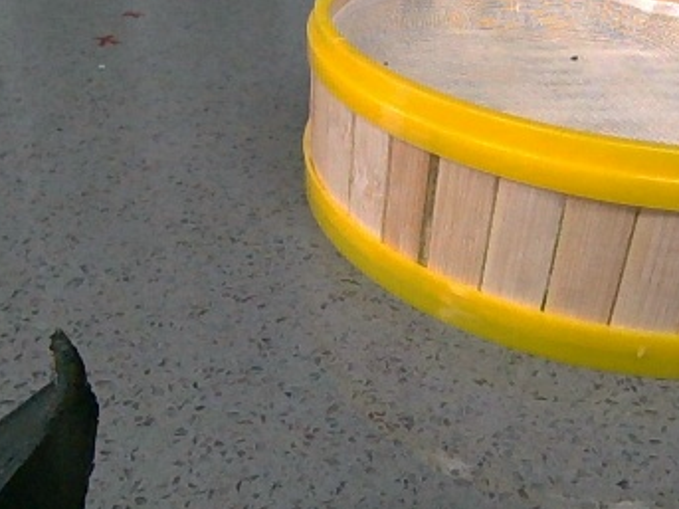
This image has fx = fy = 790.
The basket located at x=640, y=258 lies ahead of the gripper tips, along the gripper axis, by 92 mm.
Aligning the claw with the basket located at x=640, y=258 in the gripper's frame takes 66 mm right and 36 mm down.
